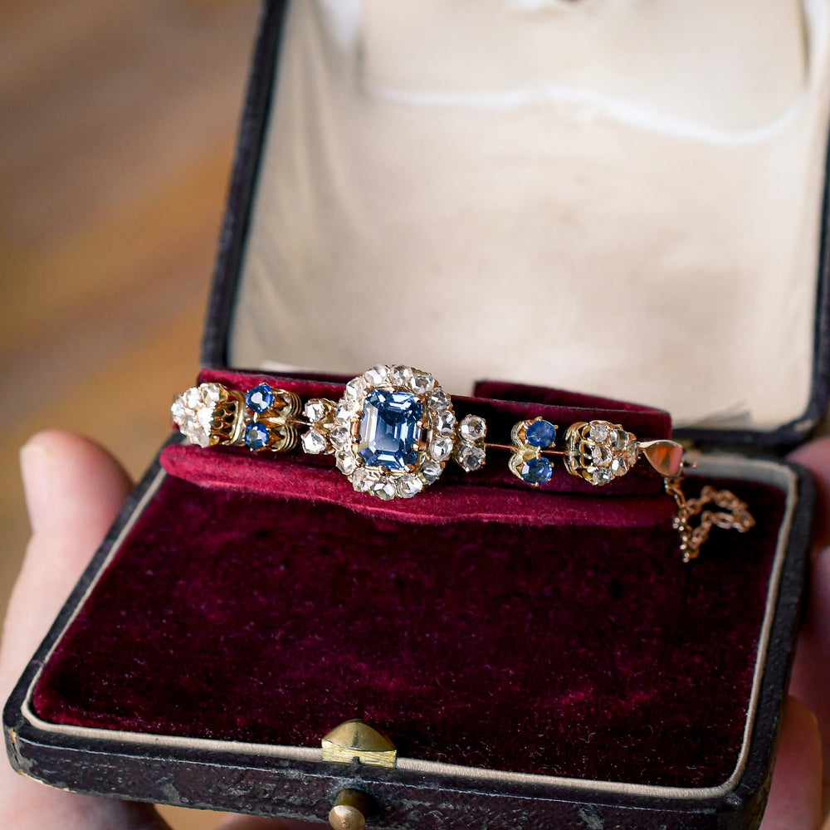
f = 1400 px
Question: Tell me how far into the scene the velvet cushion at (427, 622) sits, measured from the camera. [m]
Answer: roughly 0.167m

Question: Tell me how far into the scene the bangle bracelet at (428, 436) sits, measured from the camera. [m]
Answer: roughly 0.152m

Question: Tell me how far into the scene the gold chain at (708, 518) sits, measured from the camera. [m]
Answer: roughly 0.176m

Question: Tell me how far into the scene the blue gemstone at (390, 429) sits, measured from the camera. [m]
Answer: roughly 0.151m

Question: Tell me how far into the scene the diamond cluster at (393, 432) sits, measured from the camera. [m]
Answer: roughly 0.151m

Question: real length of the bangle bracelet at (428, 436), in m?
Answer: roughly 0.064m

